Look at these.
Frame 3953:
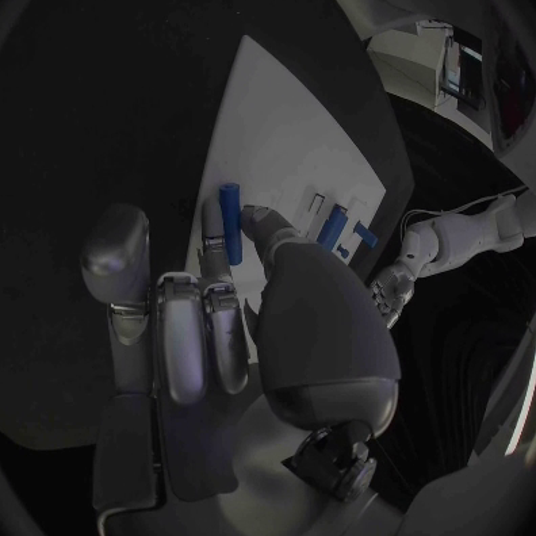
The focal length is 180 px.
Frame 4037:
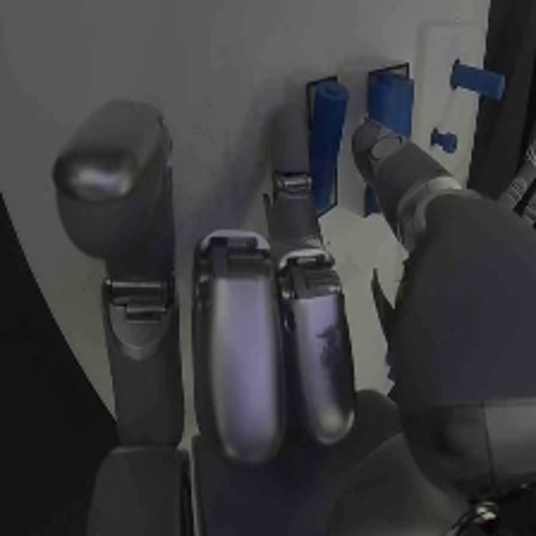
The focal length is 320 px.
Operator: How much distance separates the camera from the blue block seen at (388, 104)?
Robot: The distance from the camera to the blue block seen at (388, 104) comes out to 14.1 centimetres.
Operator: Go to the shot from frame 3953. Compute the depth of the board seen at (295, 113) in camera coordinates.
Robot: From where the picture was taken, the board seen at (295, 113) is about 13.0 centimetres away.
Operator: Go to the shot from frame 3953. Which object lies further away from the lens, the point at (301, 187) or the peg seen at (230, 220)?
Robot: Of the point at (301, 187) and the peg seen at (230, 220), the more distant from the viewpoint is the point at (301, 187).
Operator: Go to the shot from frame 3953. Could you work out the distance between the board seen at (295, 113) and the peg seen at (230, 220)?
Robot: The 3D distance between the board seen at (295, 113) and the peg seen at (230, 220) comes to 9.1 centimetres.
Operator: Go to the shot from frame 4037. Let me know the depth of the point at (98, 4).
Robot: The depth of the point at (98, 4) is 8.2 centimetres.
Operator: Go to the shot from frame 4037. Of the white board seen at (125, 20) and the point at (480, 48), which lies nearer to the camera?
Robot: In the depth comparison of the white board seen at (125, 20) and the point at (480, 48), the closer one is the white board seen at (125, 20).
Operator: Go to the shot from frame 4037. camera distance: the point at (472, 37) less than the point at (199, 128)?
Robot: no
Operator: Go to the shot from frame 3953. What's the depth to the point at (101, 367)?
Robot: The point at (101, 367) appears at a camera distance of 14.2 centimetres.
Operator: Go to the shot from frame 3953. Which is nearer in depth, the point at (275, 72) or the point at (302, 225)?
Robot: Looking at the point at (275, 72) and the point at (302, 225), the camera sits closer to the point at (275, 72).
